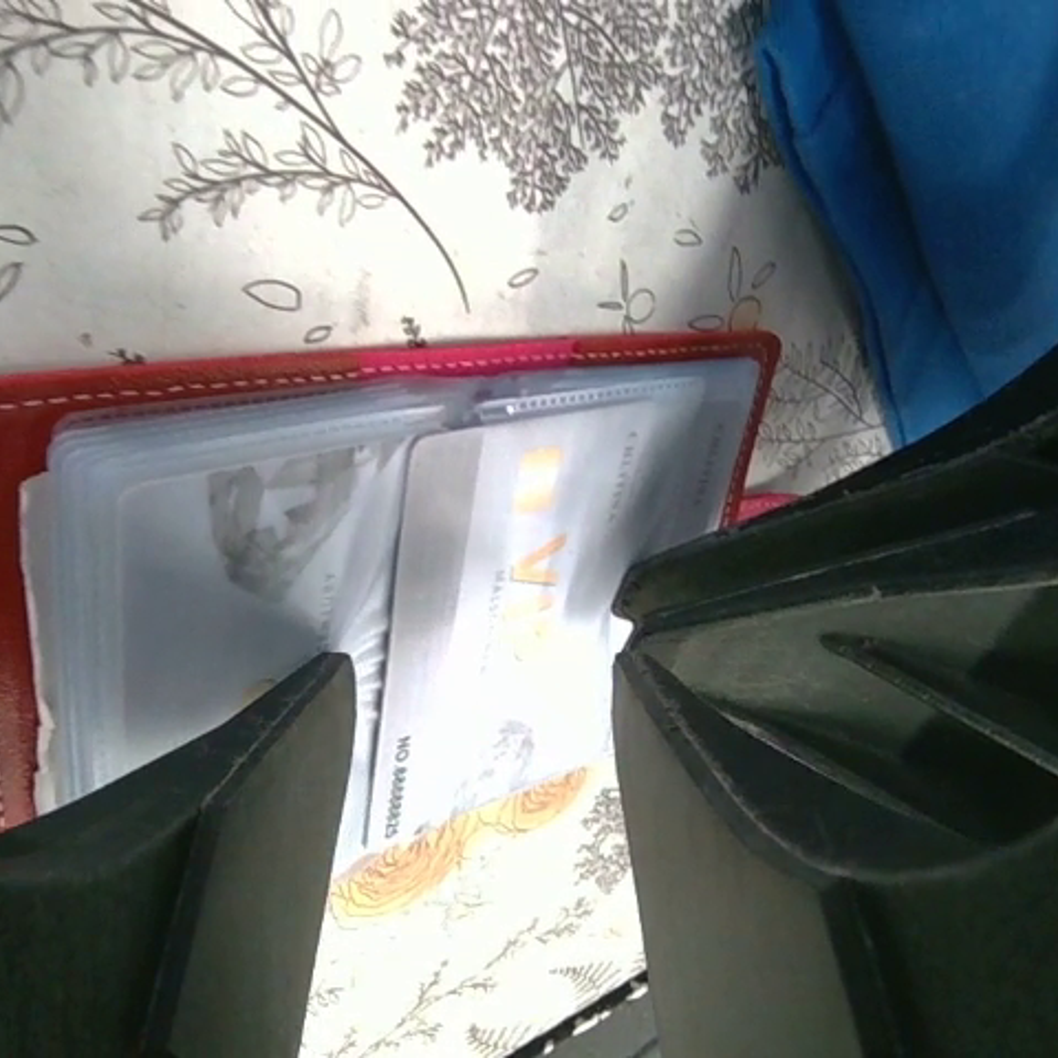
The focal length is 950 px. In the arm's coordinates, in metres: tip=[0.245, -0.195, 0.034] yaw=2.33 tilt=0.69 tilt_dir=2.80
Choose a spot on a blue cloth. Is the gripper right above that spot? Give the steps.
Blue cloth: pixel (1017, 137)
Where the gripper would land: (417, 602)
Error right in the picture: about 0.116 m
Error up in the picture: about 0.066 m
Picture right, in the arm's axes = (cos(yaw), sin(yaw)) = (cos(2.33), sin(2.33)) = (-0.688, 0.725)
Picture up, in the arm's axes = (-sin(yaw), cos(yaw)) = (-0.725, -0.688)
Move = error right * picture right + error up * picture up = 0.116 * (-0.688, 0.725) + 0.066 * (-0.725, -0.688) = (-0.128, 0.039) m
Goal = tip + move = (0.245, -0.195) + (-0.128, 0.039) = (0.117, -0.156) m
Distance to move = sqrt((-0.128)^2 + 0.039^2) = 0.134 m
Lined up (within 0.02 m)? 0.134 >= 0.02, so no
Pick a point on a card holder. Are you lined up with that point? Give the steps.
Card holder: pixel (18, 428)
Where the gripper would land: (417, 602)
Error right in the picture: about -0.051 m
Error up in the picture: about 0.045 m
Picture right, in the arm's axes = (cos(yaw), sin(yaw)) = (cos(2.33), sin(2.33)) = (-0.688, 0.725)
Picture up, in the arm's axes = (-sin(yaw), cos(yaw)) = (-0.725, -0.688)
Move = error right * picture right + error up * picture up = -0.051 * (-0.688, 0.725) + 0.045 * (-0.725, -0.688) = (0.002, -0.068) m
Goal = tip + move = (0.245, -0.195) + (0.002, -0.068) = (0.247, -0.263) m
Distance to move = sqrt(0.002^2 + (-0.068)^2) = 0.068 m
Lined up (within 0.02 m)? 0.068 >= 0.02, so no
